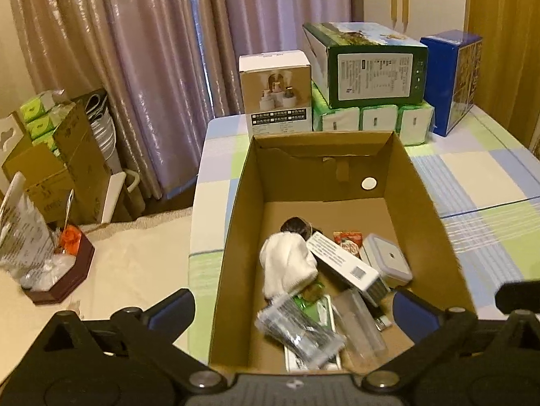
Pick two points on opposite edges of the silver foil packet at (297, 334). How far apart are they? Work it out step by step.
True span ≈ 3.8 cm
Opposite edges: (287, 348), (310, 318)
Span in pixels = √((310 - 287)² + (348 - 318)²) = 38 px
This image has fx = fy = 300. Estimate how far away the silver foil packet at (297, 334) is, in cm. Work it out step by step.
Distance = focal length × true span / span in pixels = 300 × 3.8 / 38 = 30.0 cm
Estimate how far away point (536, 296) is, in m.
0.135
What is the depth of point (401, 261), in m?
0.371
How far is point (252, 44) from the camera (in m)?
1.333
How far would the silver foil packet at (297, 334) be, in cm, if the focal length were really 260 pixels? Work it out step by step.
Distance = focal length × true span / span in pixels = 260 × 3.8 / 38 = 26.0 cm
